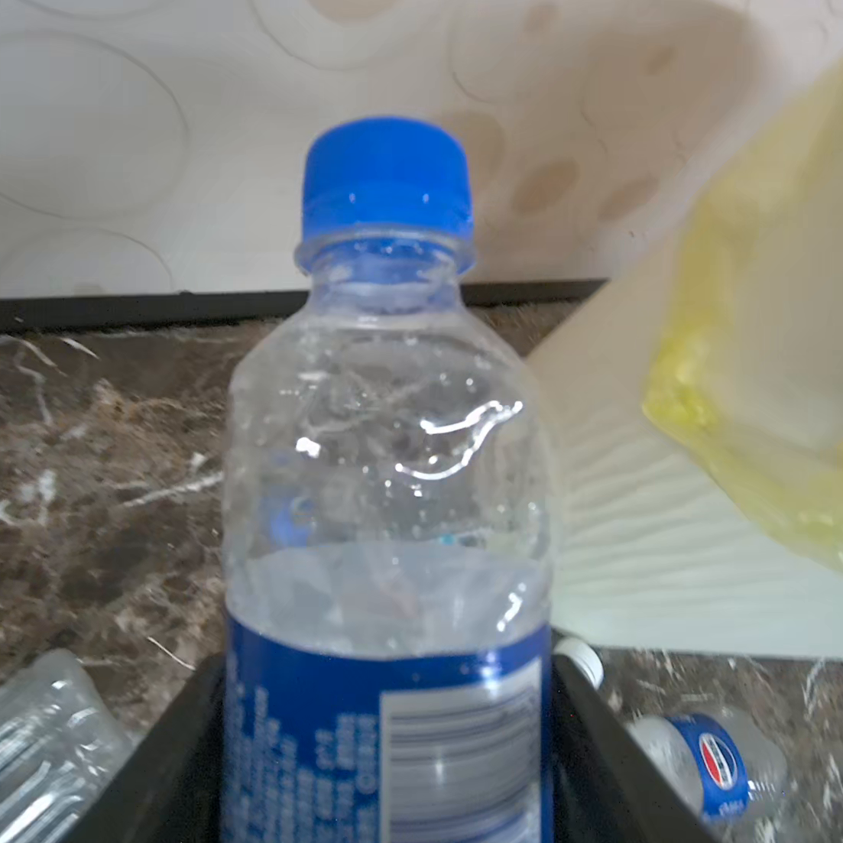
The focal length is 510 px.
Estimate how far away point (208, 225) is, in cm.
33.7
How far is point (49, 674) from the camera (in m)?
0.21
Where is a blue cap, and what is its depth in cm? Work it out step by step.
Pixel: (384, 168)
Opposite edges: (302, 191), (470, 194)
Apparent size = sqrt((470 - 302)^2 + (194 - 191)^2) = 168 px
Real size ≈ 2.8 cm
Depth = focal length * real size / apparent size = 510 * 2.8 / 168 = 8.5 cm
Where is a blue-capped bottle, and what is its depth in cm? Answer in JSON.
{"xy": [354, 760], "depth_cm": 6.1}
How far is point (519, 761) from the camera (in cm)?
6.8
